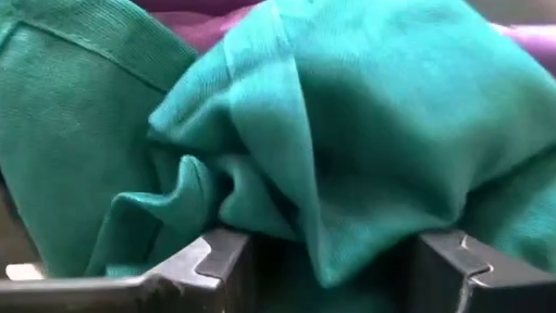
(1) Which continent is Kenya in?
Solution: Africa
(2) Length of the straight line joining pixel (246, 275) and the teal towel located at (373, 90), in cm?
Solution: roughly 4.8 cm
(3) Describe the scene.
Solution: A crumpled teal cloth fills most of the view, with stitched seams visible near its edges. Some purple-pink fabric shows behind it at the top. Two dark gripper jaws reach in from the bottom of the photo.
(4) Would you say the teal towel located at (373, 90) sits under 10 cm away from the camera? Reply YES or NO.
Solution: YES
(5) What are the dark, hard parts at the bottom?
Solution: The gripper's jaws
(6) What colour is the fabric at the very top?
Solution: It is a purple-pink colour.
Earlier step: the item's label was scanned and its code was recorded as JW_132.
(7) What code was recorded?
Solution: The recorded code was JW_132.
